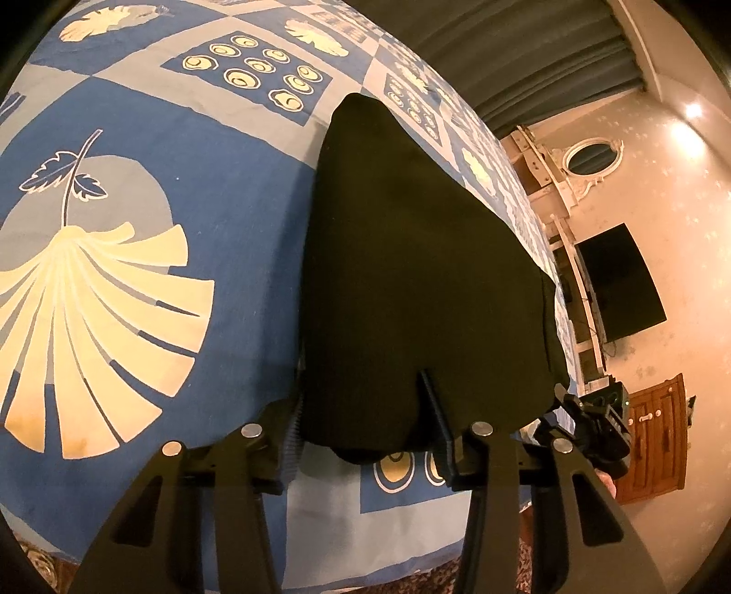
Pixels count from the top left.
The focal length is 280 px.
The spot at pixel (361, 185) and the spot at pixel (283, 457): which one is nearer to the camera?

The spot at pixel (283, 457), I think.

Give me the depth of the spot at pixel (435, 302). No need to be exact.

149 mm or so.

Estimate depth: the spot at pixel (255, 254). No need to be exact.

Approximately 129 mm.

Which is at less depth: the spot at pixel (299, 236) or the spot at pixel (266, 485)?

That's the spot at pixel (266, 485).

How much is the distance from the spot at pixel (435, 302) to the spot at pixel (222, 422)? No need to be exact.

It's about 119 mm.

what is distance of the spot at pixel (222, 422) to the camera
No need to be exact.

I'd say 94 mm.

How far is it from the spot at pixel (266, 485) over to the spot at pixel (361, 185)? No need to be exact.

150 mm or so.

